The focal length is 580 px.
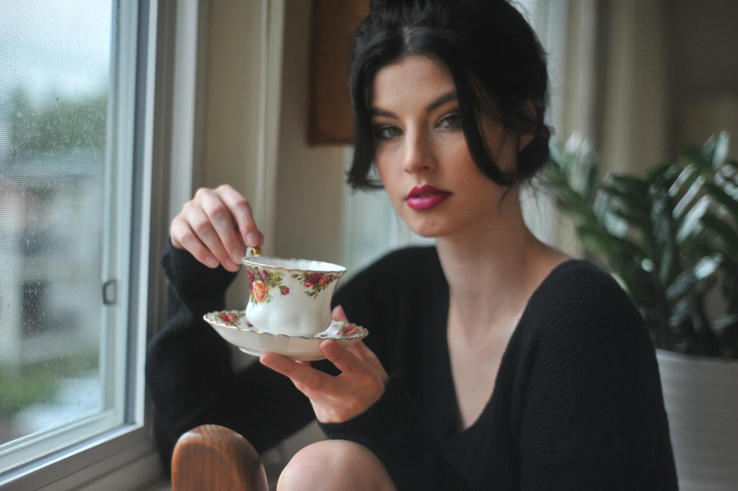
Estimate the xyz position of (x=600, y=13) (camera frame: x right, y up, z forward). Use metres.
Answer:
(1.13, 1.13, 2.85)

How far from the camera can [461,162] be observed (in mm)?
825

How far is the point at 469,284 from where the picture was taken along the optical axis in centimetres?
101

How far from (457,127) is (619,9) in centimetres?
254

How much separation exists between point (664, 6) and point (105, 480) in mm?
3406

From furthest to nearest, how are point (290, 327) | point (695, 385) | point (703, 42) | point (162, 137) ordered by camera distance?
point (703, 42) → point (695, 385) → point (162, 137) → point (290, 327)

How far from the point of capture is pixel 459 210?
2.79 feet

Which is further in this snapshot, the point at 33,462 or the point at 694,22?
the point at 694,22

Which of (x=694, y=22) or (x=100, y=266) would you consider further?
(x=694, y=22)

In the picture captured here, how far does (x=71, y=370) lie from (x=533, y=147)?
77 cm

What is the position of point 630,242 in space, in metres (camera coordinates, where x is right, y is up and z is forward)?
(0.61, 0.01, 1.36)

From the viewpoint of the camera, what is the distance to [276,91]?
0.96 meters

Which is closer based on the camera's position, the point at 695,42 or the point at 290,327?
the point at 290,327

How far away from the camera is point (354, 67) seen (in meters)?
0.87

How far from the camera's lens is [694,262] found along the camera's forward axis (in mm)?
1391

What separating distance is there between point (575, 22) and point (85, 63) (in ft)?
8.46

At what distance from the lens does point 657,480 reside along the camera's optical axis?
79 centimetres

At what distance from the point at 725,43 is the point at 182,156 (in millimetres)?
3425

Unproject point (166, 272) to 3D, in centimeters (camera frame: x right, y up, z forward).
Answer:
(-28, -4, 82)

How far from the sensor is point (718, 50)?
3266mm

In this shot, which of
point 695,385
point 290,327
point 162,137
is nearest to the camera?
point 290,327

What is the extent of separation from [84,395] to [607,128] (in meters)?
2.82

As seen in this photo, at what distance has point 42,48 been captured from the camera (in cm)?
68
